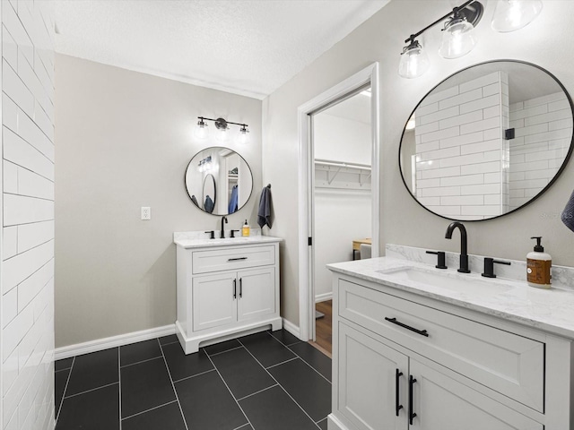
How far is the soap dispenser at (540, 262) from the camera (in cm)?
106.7
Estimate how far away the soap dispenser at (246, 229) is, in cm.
303.1
